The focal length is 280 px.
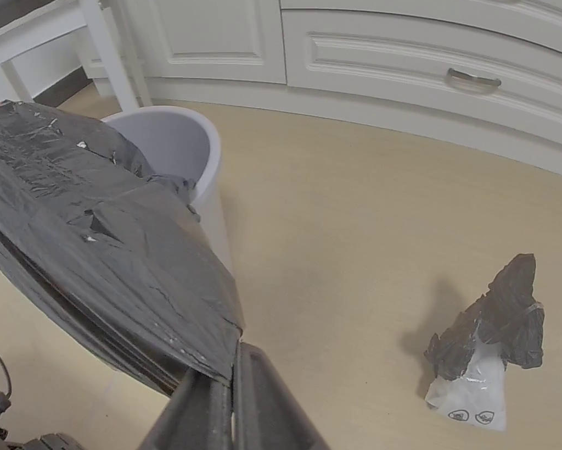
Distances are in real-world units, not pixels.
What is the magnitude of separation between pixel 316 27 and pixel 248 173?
1.102 feet

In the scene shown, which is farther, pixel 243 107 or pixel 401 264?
pixel 243 107

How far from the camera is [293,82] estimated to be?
629mm

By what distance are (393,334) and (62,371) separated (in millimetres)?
476

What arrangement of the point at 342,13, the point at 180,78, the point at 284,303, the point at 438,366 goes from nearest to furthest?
the point at 438,366, the point at 284,303, the point at 342,13, the point at 180,78

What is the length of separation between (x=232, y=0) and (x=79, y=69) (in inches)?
35.86

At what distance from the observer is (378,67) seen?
0.53 meters

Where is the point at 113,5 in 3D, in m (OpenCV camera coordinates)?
(-0.380, -0.525, 0.485)

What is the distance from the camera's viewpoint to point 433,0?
0.39 meters

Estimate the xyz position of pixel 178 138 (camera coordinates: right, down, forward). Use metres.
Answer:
(-0.120, -0.104, 0.315)

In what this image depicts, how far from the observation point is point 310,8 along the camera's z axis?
18.83 inches

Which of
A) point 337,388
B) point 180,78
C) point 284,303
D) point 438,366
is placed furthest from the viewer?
point 180,78

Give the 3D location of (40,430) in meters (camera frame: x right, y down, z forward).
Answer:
(-0.321, 0.306, 0.263)

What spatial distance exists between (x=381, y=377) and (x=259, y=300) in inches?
7.52

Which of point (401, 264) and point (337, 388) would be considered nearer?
point (337, 388)

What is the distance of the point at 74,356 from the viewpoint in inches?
13.35

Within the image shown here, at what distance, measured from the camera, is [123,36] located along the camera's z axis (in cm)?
55.5

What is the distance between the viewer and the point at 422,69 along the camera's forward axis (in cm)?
50.2

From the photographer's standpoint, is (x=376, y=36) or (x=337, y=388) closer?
(x=337, y=388)

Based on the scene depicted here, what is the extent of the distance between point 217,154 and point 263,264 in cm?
24.0

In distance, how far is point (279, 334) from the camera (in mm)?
375

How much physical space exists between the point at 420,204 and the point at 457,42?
30.8 cm

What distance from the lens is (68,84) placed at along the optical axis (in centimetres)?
91.5
